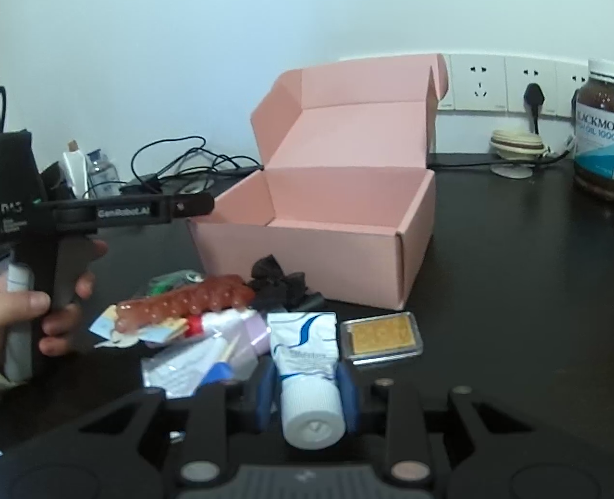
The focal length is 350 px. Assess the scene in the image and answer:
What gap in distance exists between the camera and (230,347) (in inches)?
7.65

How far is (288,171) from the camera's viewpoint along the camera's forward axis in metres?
0.339

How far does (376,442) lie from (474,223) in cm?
23.6

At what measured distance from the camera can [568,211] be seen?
29.7 cm

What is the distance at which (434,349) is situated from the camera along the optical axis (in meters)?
0.189

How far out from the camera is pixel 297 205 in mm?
354

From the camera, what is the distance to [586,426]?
11.8cm

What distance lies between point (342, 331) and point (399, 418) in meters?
0.137

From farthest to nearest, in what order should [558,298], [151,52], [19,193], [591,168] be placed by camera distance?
[151,52] > [591,168] > [558,298] > [19,193]

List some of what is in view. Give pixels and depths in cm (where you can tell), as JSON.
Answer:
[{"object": "purple tube", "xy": [252, 330], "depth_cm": 20.4}, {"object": "clear bag", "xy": [185, 368]}, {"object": "wall sockets", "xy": [478, 81], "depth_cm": 44.2}, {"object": "gold flat case", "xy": [380, 337], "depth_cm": 19.9}, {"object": "open pink cardboard box", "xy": [300, 263], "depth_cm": 23.5}, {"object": "black bow", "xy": [281, 277], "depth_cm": 23.5}]

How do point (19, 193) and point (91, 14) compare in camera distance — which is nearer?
point (19, 193)

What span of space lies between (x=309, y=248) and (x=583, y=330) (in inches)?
7.42

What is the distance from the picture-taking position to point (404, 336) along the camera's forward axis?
196 mm

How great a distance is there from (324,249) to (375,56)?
1.320ft

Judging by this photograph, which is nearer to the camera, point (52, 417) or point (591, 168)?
point (52, 417)

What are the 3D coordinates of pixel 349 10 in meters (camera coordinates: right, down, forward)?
(0.065, -0.368, 0.453)

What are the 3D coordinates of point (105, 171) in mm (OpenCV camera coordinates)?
(-453, -185, 702)

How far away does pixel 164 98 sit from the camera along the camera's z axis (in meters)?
0.614
